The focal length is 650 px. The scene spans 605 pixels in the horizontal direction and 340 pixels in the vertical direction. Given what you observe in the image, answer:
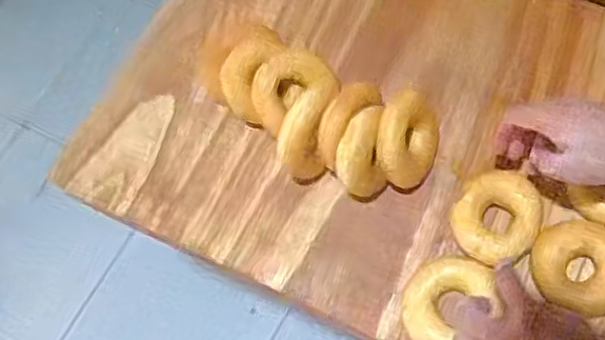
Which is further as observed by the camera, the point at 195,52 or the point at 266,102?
the point at 195,52

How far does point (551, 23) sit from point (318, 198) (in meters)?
0.322

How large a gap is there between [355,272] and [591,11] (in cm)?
38.6

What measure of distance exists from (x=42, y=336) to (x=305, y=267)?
4.134 ft

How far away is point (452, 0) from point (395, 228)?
27.1cm

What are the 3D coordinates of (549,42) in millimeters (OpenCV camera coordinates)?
(274, -141, 678)

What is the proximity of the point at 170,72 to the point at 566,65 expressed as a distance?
44.0 centimetres

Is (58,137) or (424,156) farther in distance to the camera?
(58,137)

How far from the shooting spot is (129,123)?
778mm

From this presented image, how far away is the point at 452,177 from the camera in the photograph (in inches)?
25.60

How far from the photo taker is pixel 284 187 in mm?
700

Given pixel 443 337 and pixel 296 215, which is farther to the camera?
pixel 296 215

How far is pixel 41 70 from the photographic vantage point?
6.559 ft

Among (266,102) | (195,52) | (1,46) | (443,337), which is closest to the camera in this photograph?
(443,337)

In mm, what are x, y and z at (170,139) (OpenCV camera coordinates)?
(-131, -34, 736)

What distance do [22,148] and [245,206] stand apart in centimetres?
147.9

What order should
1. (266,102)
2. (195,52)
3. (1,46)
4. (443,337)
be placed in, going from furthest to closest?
(1,46) → (195,52) → (266,102) → (443,337)

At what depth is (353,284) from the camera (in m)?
0.643

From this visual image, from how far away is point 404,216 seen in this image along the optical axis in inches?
25.78

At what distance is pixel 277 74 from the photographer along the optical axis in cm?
66.8

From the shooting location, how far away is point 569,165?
0.494 m

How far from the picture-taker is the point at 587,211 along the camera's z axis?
58.9 cm

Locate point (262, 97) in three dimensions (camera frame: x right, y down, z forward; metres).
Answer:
(-0.036, -0.074, 0.679)
